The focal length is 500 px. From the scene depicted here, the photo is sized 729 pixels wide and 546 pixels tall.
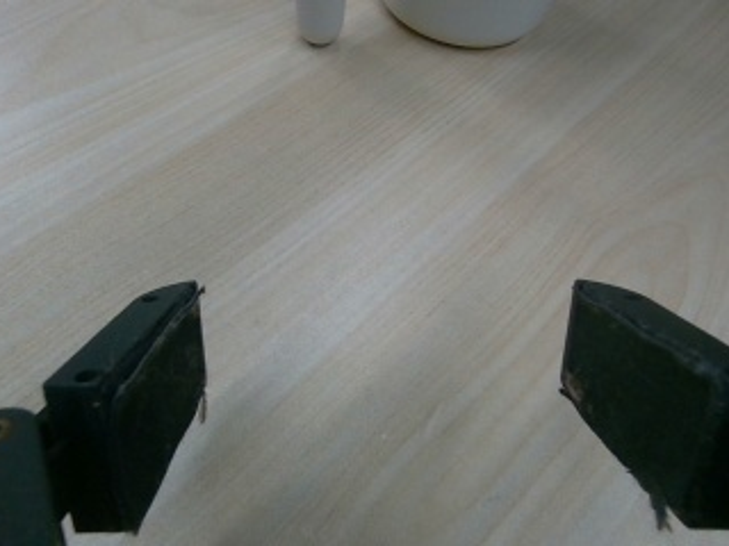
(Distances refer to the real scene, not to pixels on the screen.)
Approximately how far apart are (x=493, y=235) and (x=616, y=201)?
47mm

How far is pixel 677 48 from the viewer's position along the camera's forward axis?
0.689 feet

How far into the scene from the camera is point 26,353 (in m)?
0.118

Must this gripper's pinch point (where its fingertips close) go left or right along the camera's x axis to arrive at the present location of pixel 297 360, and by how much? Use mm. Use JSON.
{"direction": "left", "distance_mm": 23}

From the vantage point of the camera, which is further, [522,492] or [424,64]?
[424,64]

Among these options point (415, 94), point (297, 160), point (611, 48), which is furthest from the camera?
point (611, 48)

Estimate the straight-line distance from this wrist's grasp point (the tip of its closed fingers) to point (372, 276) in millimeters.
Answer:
28

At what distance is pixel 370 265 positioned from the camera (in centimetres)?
14.2

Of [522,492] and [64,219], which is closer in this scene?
[522,492]

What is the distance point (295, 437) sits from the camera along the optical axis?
11.6cm

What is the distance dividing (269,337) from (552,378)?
7.5cm

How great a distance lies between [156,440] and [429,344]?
0.252 ft

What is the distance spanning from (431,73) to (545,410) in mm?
126

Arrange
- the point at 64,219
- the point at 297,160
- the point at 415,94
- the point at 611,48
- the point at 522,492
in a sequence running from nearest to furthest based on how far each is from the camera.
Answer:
the point at 522,492 → the point at 64,219 → the point at 297,160 → the point at 415,94 → the point at 611,48

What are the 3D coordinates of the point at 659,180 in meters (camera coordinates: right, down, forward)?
(0.101, -0.032, 0.172)

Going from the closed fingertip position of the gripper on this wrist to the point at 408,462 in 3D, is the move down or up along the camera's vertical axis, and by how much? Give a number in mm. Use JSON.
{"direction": "down", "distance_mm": 37}

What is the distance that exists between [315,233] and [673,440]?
0.331 feet

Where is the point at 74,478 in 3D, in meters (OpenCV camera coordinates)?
(-0.038, 0.027, 0.062)

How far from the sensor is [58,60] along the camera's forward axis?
0.548 feet

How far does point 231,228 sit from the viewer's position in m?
0.142

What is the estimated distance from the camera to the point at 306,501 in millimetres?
110

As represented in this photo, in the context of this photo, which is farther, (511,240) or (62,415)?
(511,240)

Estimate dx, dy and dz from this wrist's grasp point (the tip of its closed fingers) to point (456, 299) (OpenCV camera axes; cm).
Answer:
(2.0, 0.0, 2.6)

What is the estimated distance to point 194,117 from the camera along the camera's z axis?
0.530 ft

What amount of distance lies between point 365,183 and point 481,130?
4.9cm

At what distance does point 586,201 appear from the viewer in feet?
0.537

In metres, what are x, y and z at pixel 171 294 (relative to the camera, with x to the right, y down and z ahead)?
(-0.034, 0.004, 0.087)
